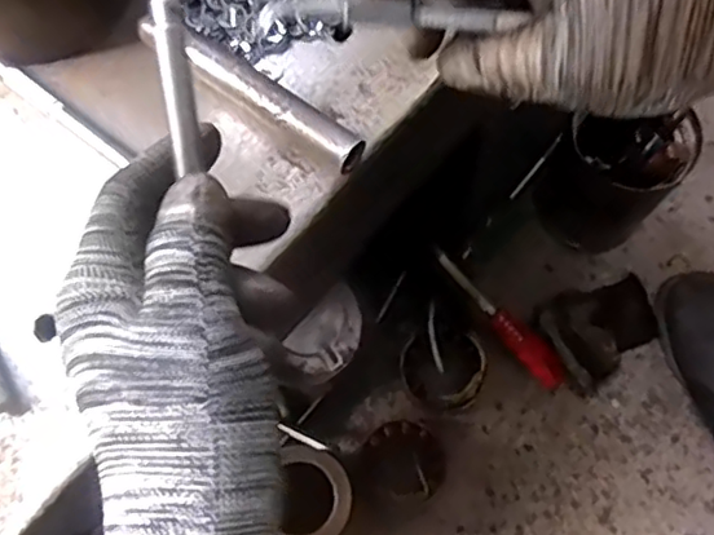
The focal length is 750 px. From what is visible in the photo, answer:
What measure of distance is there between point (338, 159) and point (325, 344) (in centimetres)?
42.0

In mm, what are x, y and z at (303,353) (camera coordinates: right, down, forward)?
(-57, 91, 798)

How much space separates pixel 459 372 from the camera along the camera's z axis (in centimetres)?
75.8

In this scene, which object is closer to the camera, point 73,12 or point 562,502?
point 73,12

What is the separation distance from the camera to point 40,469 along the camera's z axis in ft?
1.159

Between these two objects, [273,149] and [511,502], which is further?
[511,502]

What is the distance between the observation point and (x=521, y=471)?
30.21 inches

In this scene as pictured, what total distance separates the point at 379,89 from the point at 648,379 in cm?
53.1

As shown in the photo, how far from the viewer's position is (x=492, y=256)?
82.4 centimetres

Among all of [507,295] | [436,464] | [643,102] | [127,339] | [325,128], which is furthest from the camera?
[507,295]

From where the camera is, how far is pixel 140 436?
0.752 ft

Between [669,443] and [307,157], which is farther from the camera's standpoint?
[669,443]

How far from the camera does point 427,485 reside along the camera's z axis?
727 millimetres

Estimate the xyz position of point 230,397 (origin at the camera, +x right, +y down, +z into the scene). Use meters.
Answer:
(-0.038, 0.040, 0.229)

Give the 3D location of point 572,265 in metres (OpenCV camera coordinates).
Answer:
(0.234, -0.002, 0.824)

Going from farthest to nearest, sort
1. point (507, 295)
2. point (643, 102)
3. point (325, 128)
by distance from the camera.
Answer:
point (507, 295)
point (325, 128)
point (643, 102)

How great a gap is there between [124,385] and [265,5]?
0.860 feet

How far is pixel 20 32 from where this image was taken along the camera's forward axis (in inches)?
15.45

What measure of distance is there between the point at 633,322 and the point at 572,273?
8.1cm

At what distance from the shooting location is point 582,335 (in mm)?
783

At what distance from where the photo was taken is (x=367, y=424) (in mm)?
783

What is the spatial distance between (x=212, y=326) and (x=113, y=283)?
4.3 centimetres

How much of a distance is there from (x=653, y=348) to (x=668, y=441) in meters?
0.097
